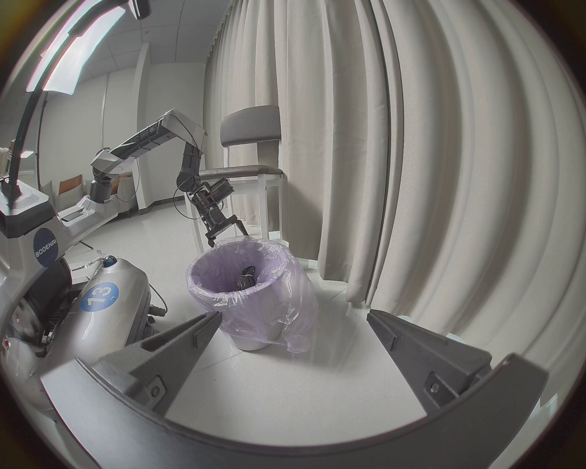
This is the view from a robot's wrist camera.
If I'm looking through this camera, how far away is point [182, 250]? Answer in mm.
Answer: 878
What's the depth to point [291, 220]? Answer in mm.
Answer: 715
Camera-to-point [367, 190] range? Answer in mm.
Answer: 362
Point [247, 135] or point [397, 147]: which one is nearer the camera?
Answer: point [397, 147]
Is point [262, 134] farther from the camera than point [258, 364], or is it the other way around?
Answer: point [262, 134]
